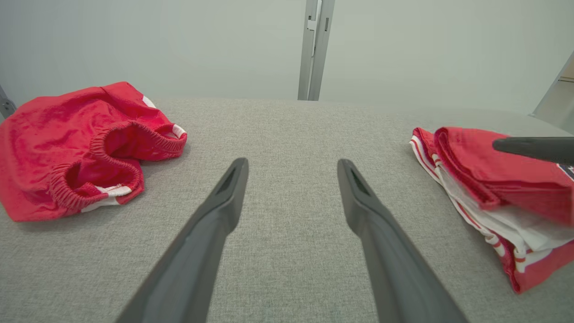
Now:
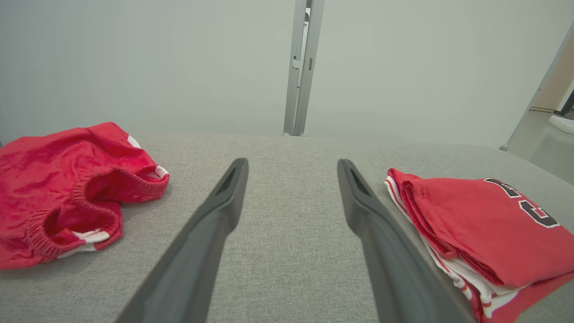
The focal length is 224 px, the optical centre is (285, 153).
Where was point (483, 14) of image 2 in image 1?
out of view
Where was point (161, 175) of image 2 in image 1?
[178, 134]
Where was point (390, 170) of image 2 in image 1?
[416, 129]
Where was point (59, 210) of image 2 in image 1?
[79, 163]
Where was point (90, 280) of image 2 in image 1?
[115, 232]
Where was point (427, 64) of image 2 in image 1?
[454, 23]
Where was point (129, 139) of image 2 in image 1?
[144, 99]
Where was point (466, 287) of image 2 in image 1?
[499, 243]
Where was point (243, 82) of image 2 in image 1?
[255, 47]
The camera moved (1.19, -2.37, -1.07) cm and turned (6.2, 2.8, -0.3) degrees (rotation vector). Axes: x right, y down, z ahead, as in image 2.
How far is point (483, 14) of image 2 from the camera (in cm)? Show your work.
Same point in image 1: out of view, so can't triangulate
Estimated depth ≈ 70.2 cm
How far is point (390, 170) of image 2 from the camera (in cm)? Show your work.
Same point in image 1: (416, 129)
Lens distortion: small
With the camera's turn undone = (416, 129) rotated by (-6.2, -2.8, 0.3) degrees = (401, 154)
Parallax in y = 154 - 170 = -16 px
Pixels from centre = 154 - 153 = 1 px
Depth = (focal length * move down - pixels from centre * move ahead) / parallax = (224 * (-2.37) - 1 * (-1.07)) / (-16) = (-530.88 - (-1.07)) / (-16) = -529.81 / (-16) = 33.1 cm
